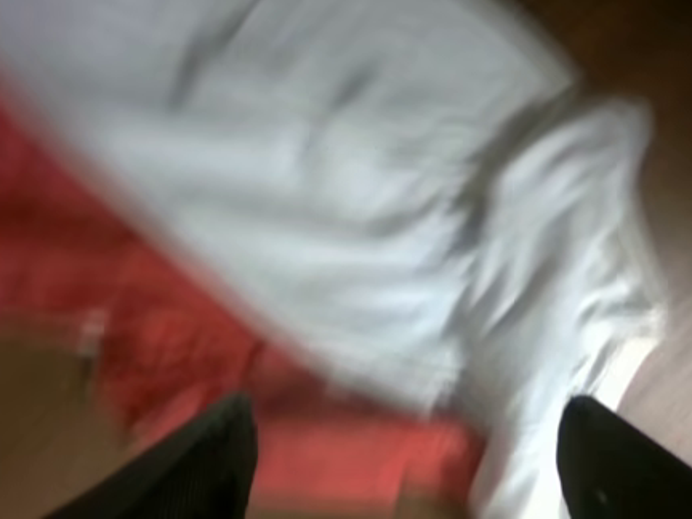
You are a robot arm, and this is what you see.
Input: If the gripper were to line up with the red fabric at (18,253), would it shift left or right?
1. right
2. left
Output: 2.
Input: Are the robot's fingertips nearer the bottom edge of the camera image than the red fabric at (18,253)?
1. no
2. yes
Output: 2.
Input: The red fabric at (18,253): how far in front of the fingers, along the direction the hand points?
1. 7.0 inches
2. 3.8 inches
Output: 1.
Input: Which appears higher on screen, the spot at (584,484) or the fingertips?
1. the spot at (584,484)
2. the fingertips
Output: 2.
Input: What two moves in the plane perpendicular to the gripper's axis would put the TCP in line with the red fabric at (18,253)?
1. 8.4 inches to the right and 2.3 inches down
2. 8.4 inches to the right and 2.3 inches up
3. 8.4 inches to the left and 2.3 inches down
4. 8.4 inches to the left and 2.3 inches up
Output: 3.
